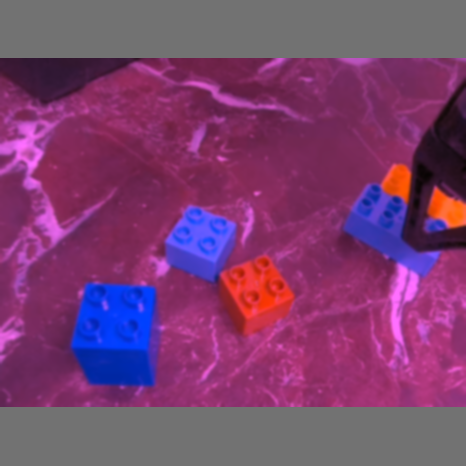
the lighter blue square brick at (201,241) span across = 3.6 centimeters
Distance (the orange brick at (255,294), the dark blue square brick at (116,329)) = 7.5 centimeters
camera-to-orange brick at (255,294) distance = 22.9 centimeters
